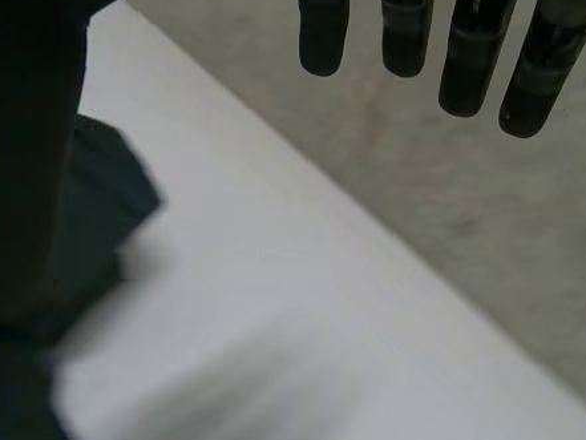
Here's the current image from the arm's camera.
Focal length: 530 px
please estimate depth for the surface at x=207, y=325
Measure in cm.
47.3 centimetres

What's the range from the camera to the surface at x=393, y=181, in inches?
27.6 inches

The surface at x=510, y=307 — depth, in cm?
64.9 centimetres

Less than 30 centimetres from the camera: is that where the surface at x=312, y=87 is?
nope

